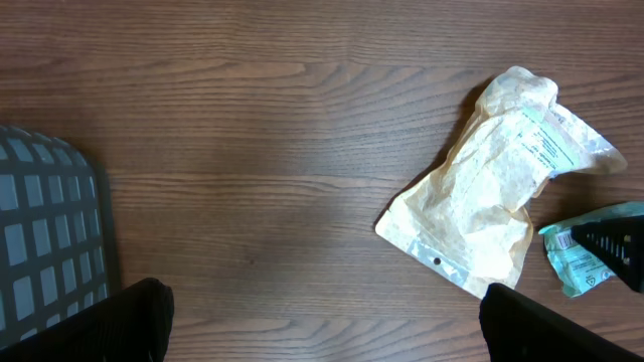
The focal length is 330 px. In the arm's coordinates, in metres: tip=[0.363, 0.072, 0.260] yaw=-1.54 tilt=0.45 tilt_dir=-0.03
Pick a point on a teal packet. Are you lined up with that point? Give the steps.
Teal packet: at (582, 270)
Where the gripper would land: (315, 209)
Gap right in the picture ~ 0.285 m
Gap up in the picture ~ -0.061 m
Picture right, in the arm's axes = (cos(yaw), sin(yaw)) = (cos(-1.54), sin(-1.54)) = (0.031, -1.000)
Picture up, in the arm's axes = (-sin(yaw), cos(yaw)) = (1.000, 0.031)
Move = gap right * picture right + gap up * picture up = 0.285 * (0.031, -1.000) + (-0.061) * (1.000, 0.031) = (-0.052, -0.287) m
Goal = tip + move = (0.363, 0.072) + (-0.052, -0.287) = (0.311, -0.215) m
Length of the move = sqrt((-0.052)**2 + (-0.287)**2) = 0.292 m
Lined up (within 0.02 m)? 0.292 >= 0.02, so no
